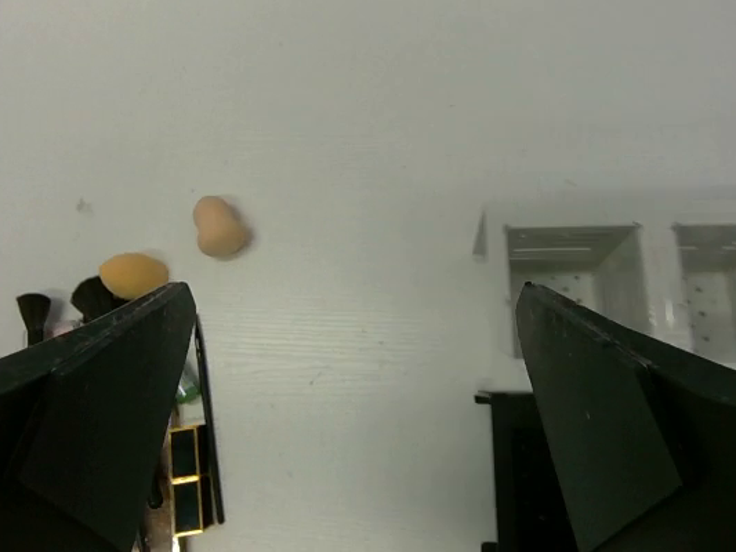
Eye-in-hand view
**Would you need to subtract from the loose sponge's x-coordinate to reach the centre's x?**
No

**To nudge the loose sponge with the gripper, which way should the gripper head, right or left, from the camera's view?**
Left

